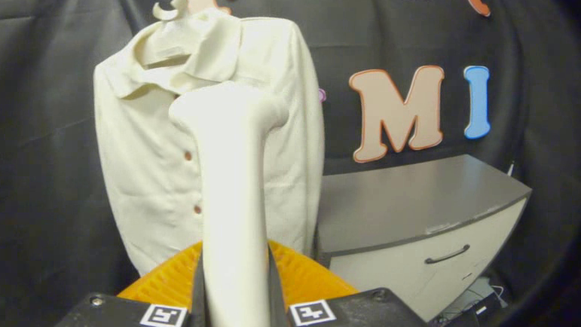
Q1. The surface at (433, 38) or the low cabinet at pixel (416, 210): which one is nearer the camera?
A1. low cabinet at pixel (416, 210)

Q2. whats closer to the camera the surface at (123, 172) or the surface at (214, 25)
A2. surface at (214, 25)

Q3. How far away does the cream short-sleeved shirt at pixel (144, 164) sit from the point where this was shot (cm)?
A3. 36.0

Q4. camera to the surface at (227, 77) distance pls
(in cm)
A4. 32.2

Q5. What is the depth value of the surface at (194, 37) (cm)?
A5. 30.9

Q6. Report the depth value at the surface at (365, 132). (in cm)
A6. 72.8

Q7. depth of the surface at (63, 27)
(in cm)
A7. 34.6

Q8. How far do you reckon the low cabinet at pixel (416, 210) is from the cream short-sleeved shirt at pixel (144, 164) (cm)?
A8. 50.8

